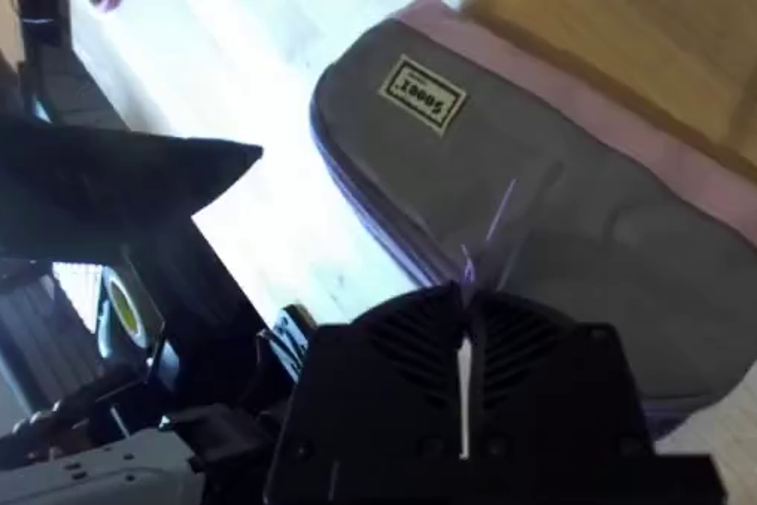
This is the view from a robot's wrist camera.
Q1. Would you say the small yellow-edged label is wider than 2 inches?
[A] Yes
[B] No
A1. B

